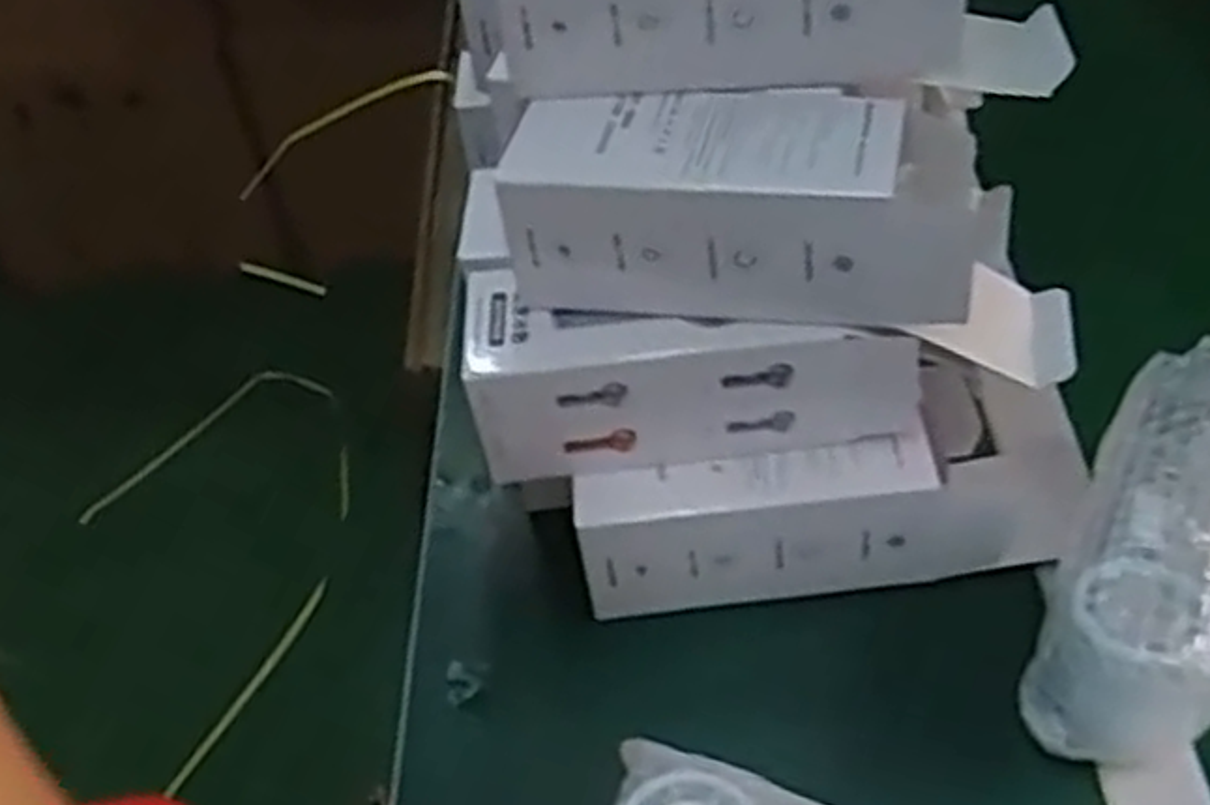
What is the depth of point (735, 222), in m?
0.528
